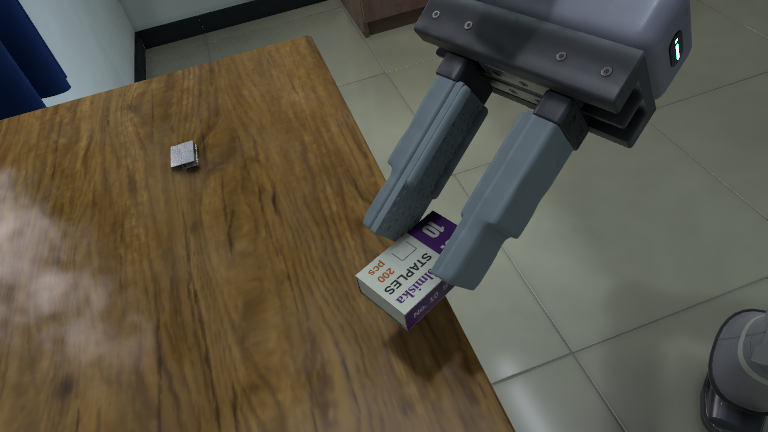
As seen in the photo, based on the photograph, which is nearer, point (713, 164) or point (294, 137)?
point (294, 137)

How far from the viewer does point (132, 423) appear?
25.4 centimetres

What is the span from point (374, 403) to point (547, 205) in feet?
3.972

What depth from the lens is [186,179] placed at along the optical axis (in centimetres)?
37.6

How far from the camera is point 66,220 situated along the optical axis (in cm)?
36.1

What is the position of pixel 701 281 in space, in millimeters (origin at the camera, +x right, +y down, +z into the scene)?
(703, 145, 1163)

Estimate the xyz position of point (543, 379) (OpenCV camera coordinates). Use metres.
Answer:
(0.321, 0.329, 1.056)

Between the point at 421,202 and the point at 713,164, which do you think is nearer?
the point at 421,202

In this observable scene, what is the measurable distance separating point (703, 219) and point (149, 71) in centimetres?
201.0

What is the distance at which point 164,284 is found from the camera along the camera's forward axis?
0.311m

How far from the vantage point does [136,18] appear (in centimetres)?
217.3

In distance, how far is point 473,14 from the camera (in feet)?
0.706

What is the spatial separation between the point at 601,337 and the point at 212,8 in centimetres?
200.2

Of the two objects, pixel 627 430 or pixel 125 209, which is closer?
pixel 125 209

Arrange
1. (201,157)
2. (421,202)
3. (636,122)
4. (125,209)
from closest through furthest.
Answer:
(636,122)
(421,202)
(125,209)
(201,157)

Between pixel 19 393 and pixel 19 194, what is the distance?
0.176 m

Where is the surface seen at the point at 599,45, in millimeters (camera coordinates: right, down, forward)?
(76, -60, 185)

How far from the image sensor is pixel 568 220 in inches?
52.29

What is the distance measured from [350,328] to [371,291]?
54 mm

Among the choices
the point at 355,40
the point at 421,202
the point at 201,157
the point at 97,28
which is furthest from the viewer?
the point at 355,40

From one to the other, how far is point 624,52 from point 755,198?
1402 millimetres

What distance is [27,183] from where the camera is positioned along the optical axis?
1.297 feet

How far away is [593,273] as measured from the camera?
1212 millimetres
